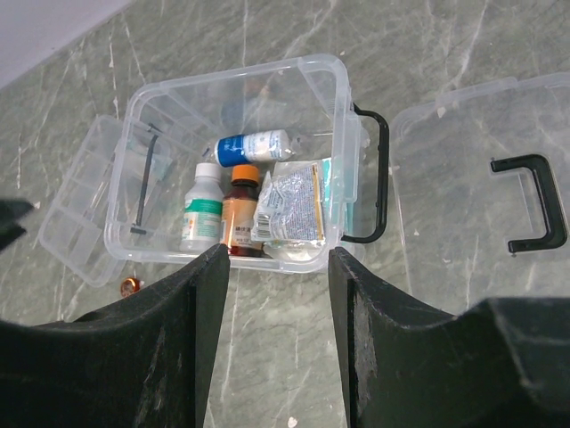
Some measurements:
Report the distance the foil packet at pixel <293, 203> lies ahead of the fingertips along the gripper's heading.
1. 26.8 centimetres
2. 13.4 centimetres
2
